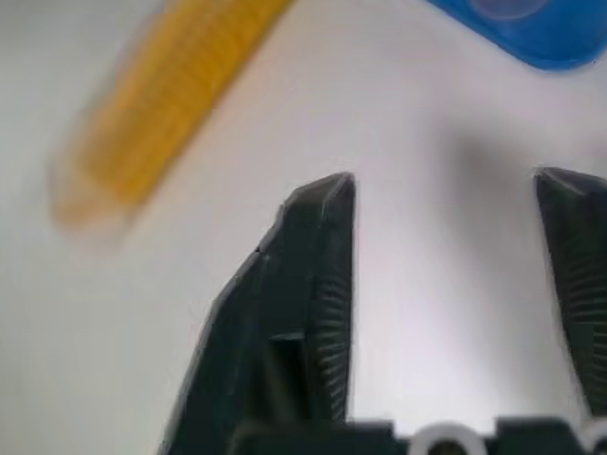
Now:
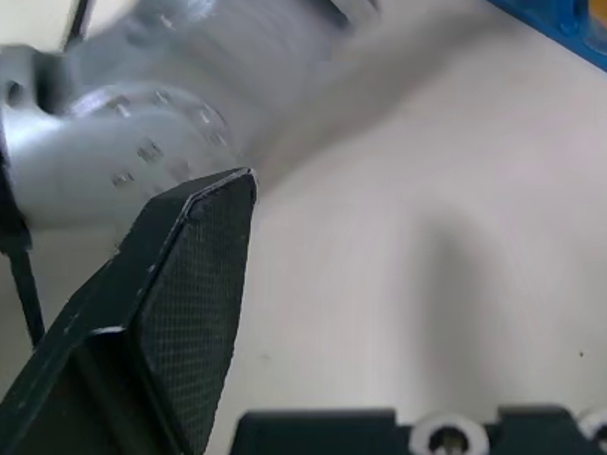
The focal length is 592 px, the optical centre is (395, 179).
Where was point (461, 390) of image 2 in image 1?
hidden
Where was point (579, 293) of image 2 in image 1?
hidden
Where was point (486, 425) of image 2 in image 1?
on the gripper
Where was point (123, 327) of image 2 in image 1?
on the gripper
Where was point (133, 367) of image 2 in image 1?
on the gripper
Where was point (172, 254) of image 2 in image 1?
on the gripper
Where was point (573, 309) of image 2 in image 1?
hidden
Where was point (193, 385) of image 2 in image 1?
on the gripper
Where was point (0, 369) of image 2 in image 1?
out of view
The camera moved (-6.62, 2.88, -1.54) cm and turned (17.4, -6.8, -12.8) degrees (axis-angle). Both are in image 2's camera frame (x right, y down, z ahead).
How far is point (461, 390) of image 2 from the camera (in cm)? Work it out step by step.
In image 1: hidden, so can't triangulate
Depth ≈ 15.3 cm
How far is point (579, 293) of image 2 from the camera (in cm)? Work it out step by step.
In image 1: hidden, so can't triangulate
Depth ≈ 16.6 cm
